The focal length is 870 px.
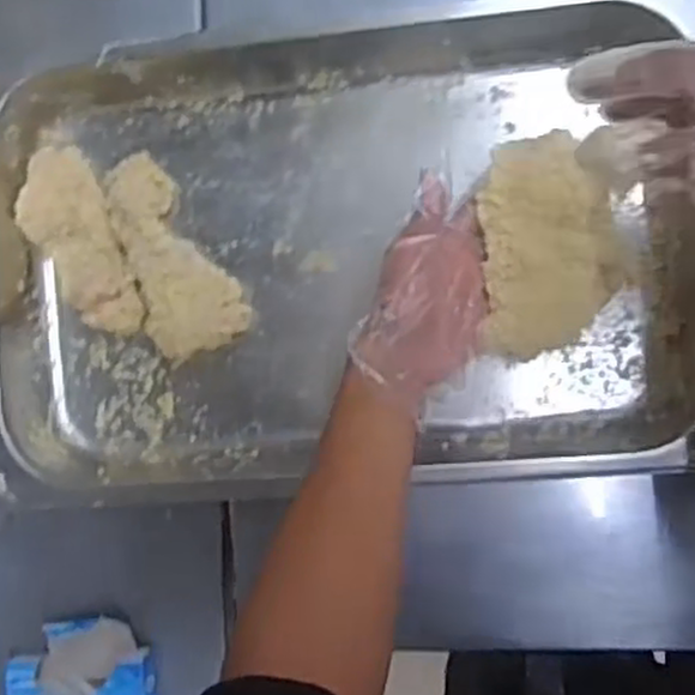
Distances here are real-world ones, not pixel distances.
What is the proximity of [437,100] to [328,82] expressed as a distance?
0.273 ft

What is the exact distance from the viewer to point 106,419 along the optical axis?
2.210ft

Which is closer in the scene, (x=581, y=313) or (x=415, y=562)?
(x=581, y=313)

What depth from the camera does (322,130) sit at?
2.153 feet

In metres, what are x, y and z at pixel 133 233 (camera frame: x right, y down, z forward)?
(-0.159, -0.085, 0.643)

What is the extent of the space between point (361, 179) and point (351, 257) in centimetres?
5.9

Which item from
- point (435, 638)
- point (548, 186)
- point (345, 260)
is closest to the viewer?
point (548, 186)

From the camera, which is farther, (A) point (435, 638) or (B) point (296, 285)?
(A) point (435, 638)

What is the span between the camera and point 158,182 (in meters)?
0.665

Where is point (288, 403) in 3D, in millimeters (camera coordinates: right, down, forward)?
(-45, 43, 661)

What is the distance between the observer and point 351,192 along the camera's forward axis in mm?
655

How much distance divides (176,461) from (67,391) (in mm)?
112

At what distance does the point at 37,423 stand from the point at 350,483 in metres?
0.283

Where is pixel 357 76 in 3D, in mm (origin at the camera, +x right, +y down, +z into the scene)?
(7, -202, 649)

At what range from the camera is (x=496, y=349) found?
0.594 m

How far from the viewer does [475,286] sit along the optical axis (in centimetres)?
58.8

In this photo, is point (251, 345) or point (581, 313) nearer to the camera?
point (581, 313)

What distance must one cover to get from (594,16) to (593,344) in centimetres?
24.9

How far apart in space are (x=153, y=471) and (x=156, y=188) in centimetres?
21.9

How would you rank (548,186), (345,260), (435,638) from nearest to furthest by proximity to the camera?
(548,186) → (345,260) → (435,638)

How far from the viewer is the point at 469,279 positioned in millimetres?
587

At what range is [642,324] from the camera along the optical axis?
2.072 feet

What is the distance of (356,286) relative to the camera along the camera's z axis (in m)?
0.654
